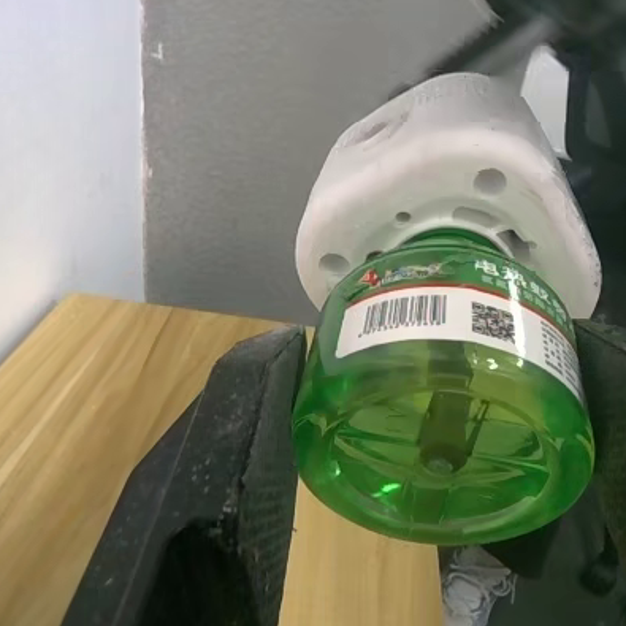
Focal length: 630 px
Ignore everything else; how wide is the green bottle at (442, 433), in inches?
Close to 1.5 in.
